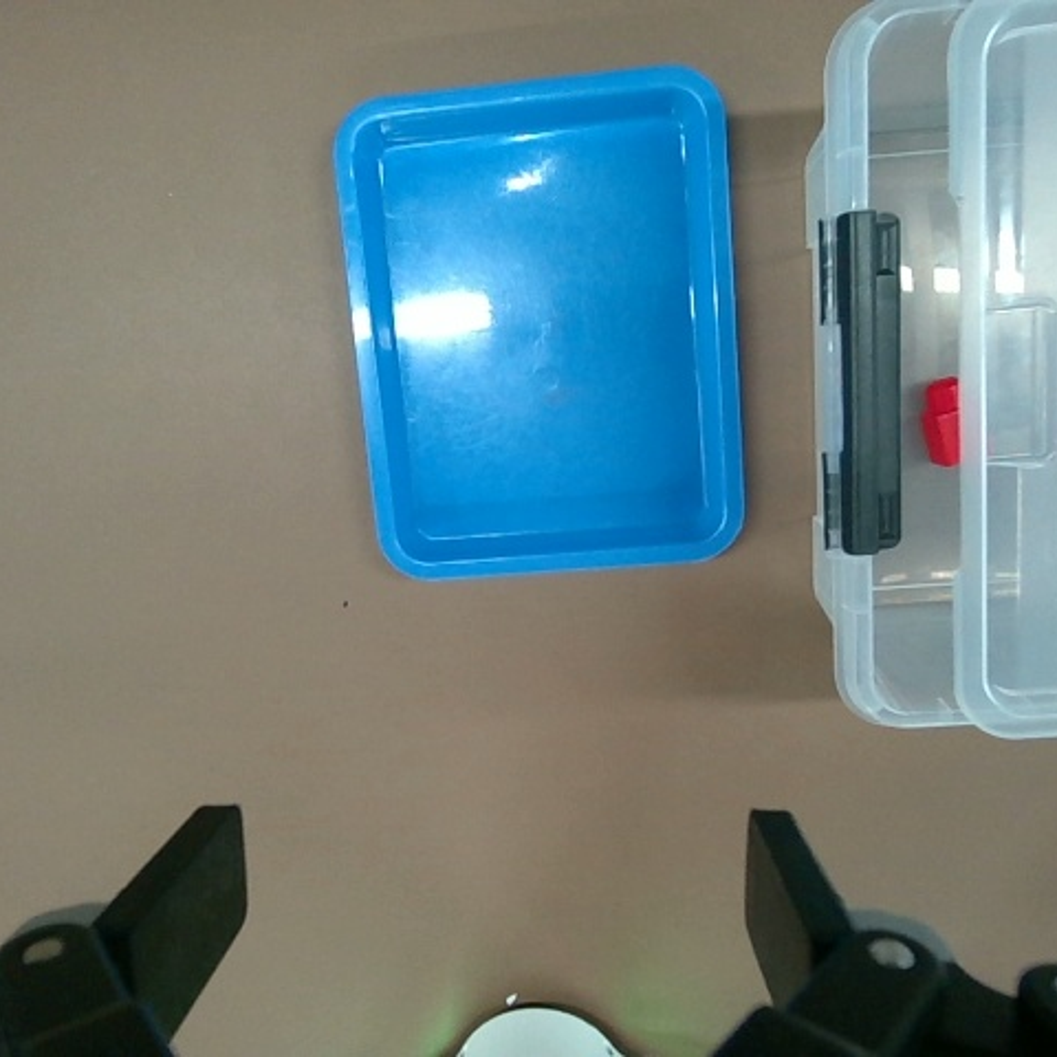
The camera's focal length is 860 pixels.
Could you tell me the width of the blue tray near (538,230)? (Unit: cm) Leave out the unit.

26

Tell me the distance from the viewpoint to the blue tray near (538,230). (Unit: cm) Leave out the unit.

61

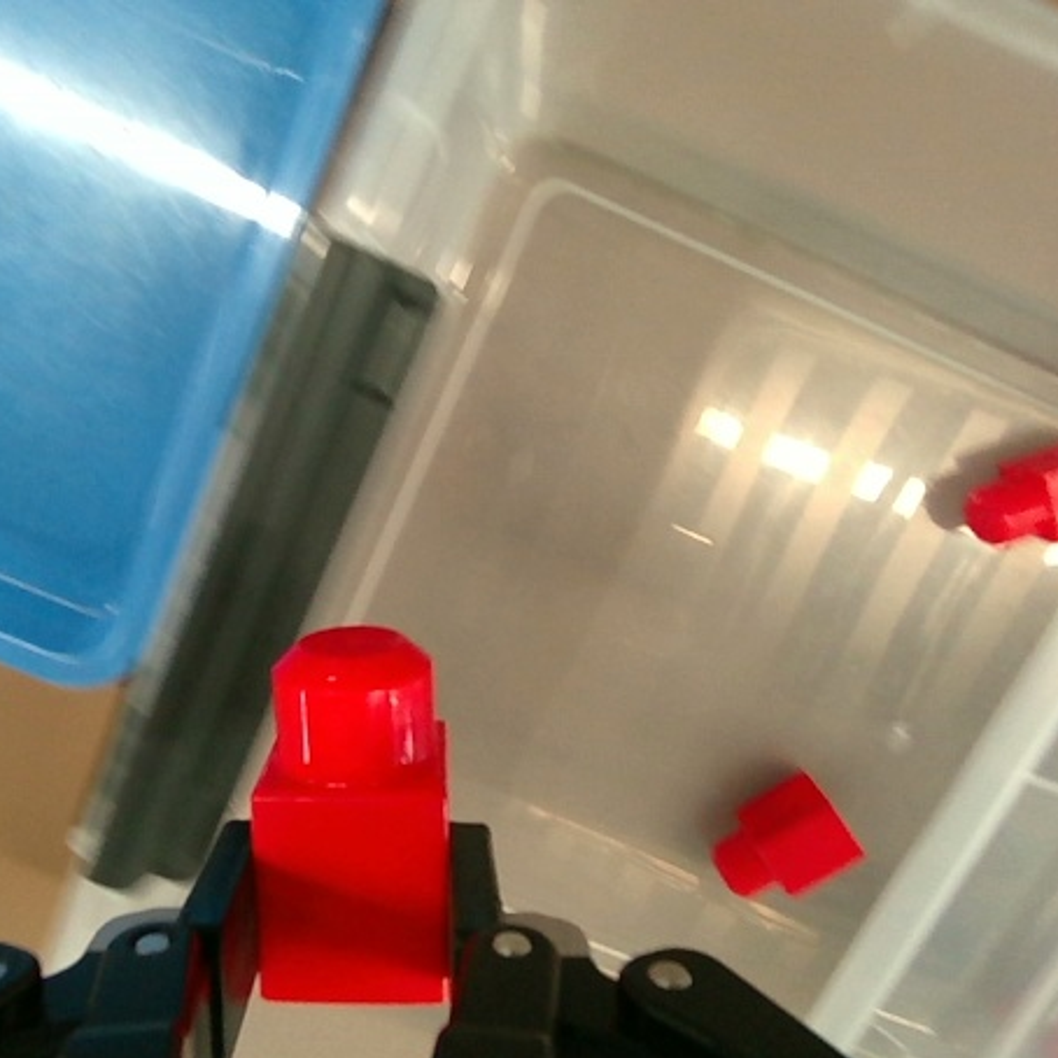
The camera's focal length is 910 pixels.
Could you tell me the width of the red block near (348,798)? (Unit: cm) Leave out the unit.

3

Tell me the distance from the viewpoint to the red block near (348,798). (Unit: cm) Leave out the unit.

14

